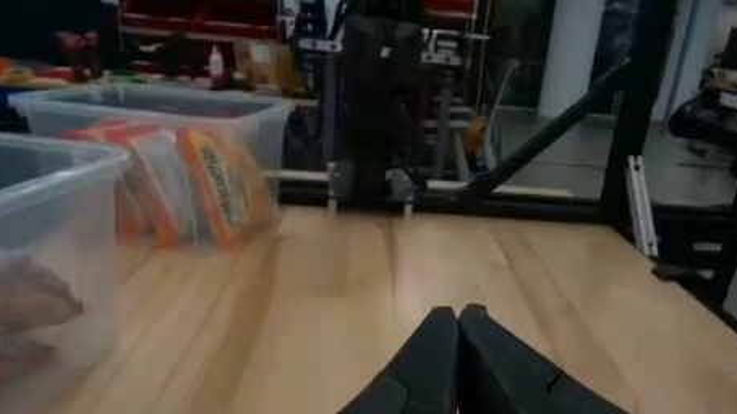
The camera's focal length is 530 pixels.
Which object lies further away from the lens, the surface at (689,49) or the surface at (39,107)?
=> the surface at (689,49)
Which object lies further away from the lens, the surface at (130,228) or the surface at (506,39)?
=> the surface at (506,39)
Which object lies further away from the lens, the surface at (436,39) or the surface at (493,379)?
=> the surface at (436,39)
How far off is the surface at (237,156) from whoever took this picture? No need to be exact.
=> About 56 cm from the camera.
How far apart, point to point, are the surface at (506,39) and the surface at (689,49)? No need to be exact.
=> My estimate is 187 cm.
